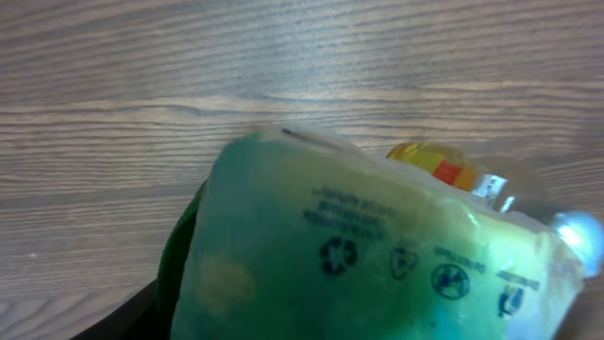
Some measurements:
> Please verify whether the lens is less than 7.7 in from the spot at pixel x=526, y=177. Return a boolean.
False
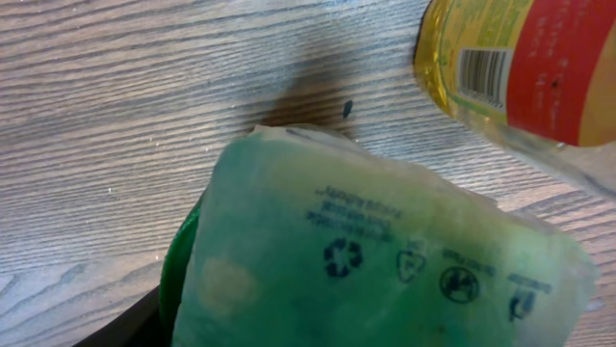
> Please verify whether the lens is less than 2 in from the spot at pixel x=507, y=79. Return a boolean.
False
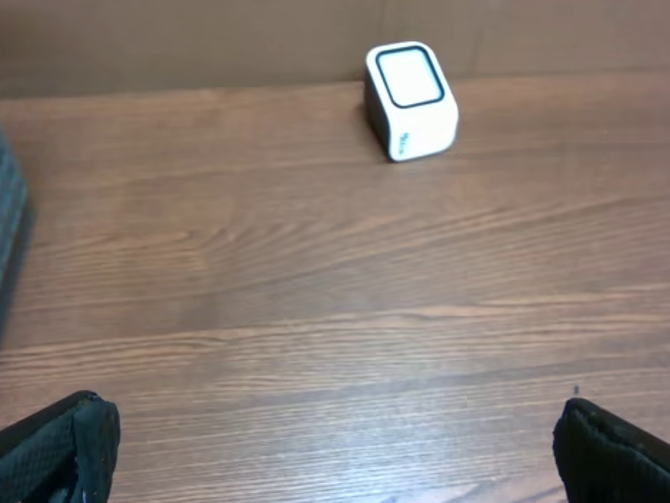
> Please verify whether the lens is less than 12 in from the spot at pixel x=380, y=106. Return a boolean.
False
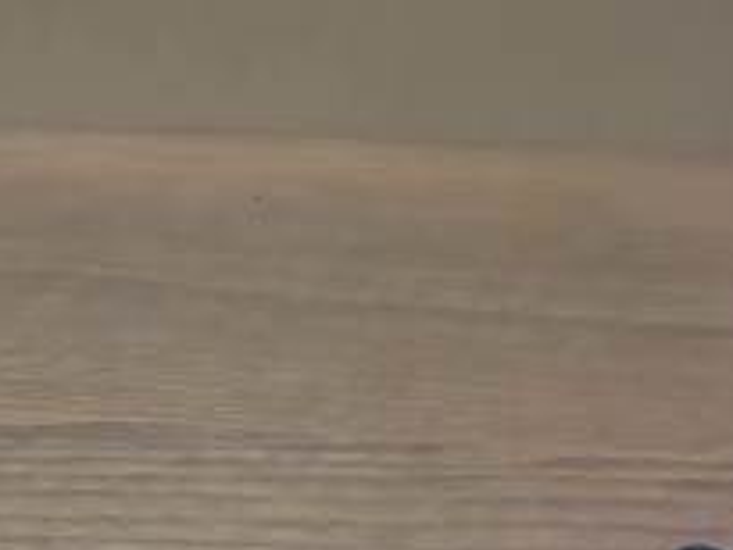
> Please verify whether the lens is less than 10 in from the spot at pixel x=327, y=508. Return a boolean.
False
